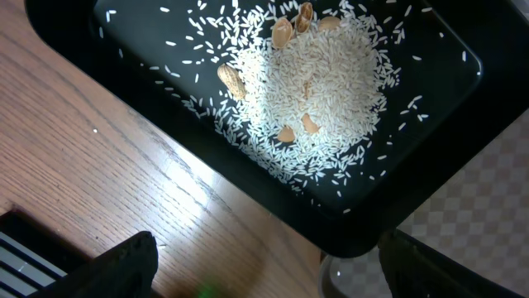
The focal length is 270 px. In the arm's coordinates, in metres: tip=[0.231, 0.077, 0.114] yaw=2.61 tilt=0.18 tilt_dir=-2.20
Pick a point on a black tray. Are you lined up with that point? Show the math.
Black tray: at (478, 103)
Going straight down, the gripper lands at: (263, 150)
Gap right in the picture ~ 0.157 m
Gap up in the picture ~ 0.040 m
Picture right, in the arm's axes = (cos(yaw), sin(yaw)) = (cos(2.61), sin(2.61)) = (-0.862, 0.507)
Picture up, in the arm's axes = (-sin(yaw), cos(yaw)) = (-0.507, -0.862)
Move = gap right * picture right + gap up * picture up = 0.157 * (-0.862, 0.507) + 0.040 * (-0.507, -0.862) = (-0.156, 0.045) m
Target = tip + move = (0.231, 0.077) + (-0.156, 0.045) = (0.075, 0.122) m
Length of the move = sqrt((-0.156)**2 + 0.045**2) = 0.162 m
Lined up (within 0.02 m)? 0.162 >= 0.02, so no
